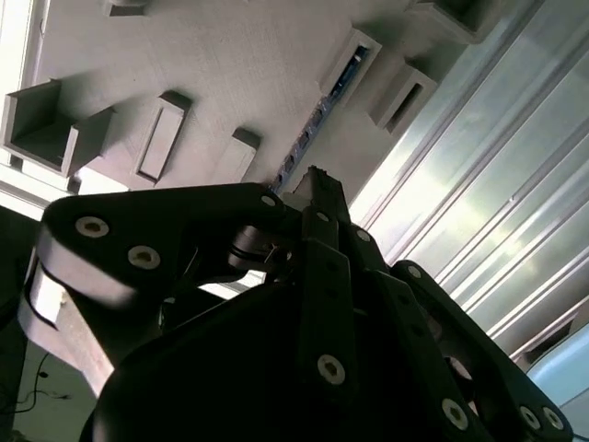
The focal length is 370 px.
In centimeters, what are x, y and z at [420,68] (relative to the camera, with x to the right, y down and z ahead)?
(7.2, -8.5, 20.7)

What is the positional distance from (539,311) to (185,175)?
0.998ft

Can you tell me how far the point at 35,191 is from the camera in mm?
264

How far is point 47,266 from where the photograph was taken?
74mm

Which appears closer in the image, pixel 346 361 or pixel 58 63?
pixel 346 361

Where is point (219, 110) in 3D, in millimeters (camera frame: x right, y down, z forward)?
(-45, -65, 221)

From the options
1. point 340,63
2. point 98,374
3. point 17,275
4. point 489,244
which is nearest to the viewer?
point 98,374

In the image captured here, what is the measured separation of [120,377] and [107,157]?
0.217 m

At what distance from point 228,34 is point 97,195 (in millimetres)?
149

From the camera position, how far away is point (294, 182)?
0.246 meters

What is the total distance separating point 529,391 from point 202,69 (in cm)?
20.8

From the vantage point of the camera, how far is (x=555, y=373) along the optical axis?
0.917ft

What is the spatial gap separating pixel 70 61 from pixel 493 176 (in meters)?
0.274

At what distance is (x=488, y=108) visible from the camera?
0.221 metres

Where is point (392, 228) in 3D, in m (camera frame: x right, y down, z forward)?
(0.073, 0.008, 0.267)

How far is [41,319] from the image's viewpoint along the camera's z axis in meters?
0.081

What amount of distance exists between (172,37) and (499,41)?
0.183 metres

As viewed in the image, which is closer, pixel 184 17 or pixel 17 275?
pixel 184 17

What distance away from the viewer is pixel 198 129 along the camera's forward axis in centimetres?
22.8

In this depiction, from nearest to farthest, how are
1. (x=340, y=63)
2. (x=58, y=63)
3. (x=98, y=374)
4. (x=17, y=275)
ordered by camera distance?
(x=98, y=374)
(x=340, y=63)
(x=58, y=63)
(x=17, y=275)

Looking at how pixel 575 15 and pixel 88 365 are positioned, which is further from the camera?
pixel 575 15

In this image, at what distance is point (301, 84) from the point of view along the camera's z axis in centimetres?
21.2

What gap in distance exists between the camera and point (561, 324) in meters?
0.307
